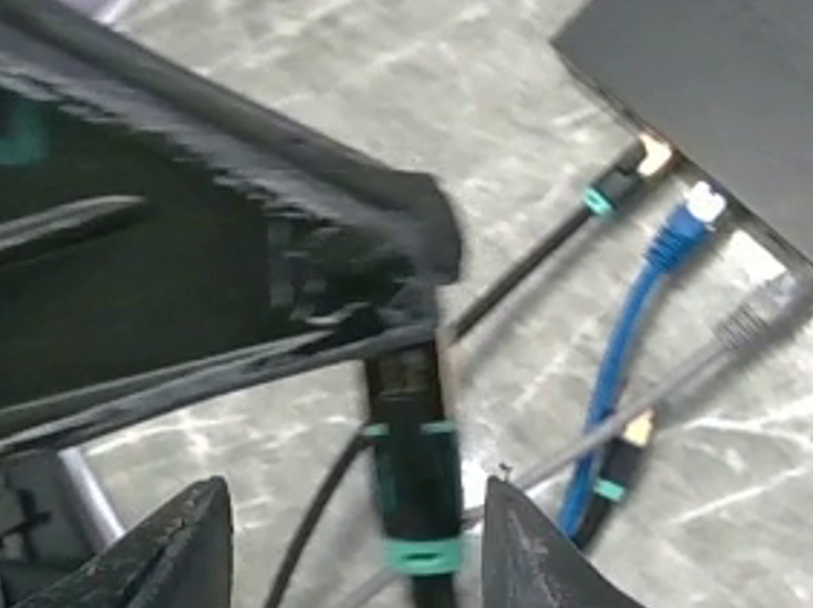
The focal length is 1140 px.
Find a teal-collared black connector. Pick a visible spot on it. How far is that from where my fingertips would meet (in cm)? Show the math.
Where the fingertips would meet: pixel (349, 512), depth ≈ 14.9 cm
Teal-collared black connector: pixel (410, 427), depth ≈ 13.9 cm
Forward = object depth − fingertip depth = 13.9 − 14.9 = -1.0 cm
Right of the fingertips ≈ 0.8 cm
Down from the fingertips ≈ -1.2 cm
Straight-line distance = √(forward² + right² + down²) = √((-1.0)² + 0.8² + (-1.2)²) = 1.8 cm
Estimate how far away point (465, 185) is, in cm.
45.7
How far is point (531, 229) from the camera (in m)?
0.441
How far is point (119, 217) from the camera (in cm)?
12.9
